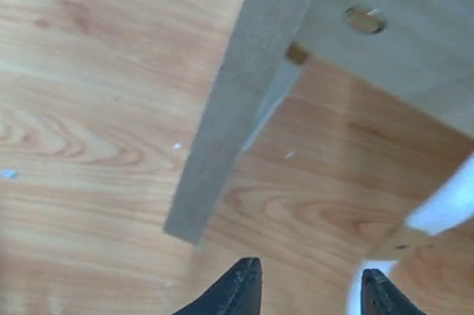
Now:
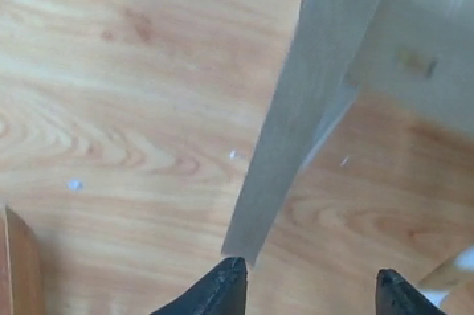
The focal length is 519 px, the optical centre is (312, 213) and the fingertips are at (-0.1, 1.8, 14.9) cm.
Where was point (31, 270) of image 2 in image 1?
out of view
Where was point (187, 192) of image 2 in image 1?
[131, 182]
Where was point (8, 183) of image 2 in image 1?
out of view
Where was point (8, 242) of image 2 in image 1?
out of view
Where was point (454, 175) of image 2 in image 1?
[394, 168]
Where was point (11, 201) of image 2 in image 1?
out of view
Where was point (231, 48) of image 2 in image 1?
[171, 40]
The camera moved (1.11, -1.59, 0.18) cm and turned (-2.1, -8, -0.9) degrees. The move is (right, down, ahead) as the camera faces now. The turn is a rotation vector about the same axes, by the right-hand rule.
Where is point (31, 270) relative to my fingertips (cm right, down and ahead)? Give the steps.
Match in image 1: out of view, so can't triangulate
Estimated depth ≈ 23.0 cm
Right of the camera = (x - centre x) × depth / focal length = (31 - 312) × 23.0 / 519 = -12.5 cm
Down from the camera = (y - centre y) × depth / focal length = (270 - 213) × 23.0 / 519 = 2.5 cm
Offset = (right, down, depth) - fingertips = (-12.5, 2.5, 23.0) - (-0.1, 1.8, 14.9) = (-12.4, 0.7, 8.1) cm
Would the fingertips close on that exact spot? no
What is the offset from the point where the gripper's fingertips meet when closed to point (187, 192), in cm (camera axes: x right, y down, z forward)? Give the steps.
Match in image 1: (131, 182)
Lens distortion: small
Corrected for the turn = (131, 182) rotated by (2.1, 8, 0.9) degrees = (209, 162)
Parallax in y = 162 - 192 = -30 px
Pixels from centre = 162 - 213 = -51 px
Depth = (focal length × move down - pixels from centre × move ahead) / parallax = (519 × (-1.59) - (-51) × 0.18) / (-30) = (-825.21 - (-9.18)) / (-30) = -816.03 / (-30) = 27.2 cm
Right of the camera = (x - centre x) × depth / focal length = (187 - 312) × 27.2 / 519 = -6.6 cm
Down from the camera = (y - centre y) × depth / focal length = (192 - 213) × 27.2 / 519 = -1.1 cm
Offset = (right, down, depth) - fingertips = (-6.6, -1.1, 27.2) - (-0.1, 1.8, 14.9) = (-6.5, -2.9, 12.3) cm
Would the fingertips close on that exact spot? no
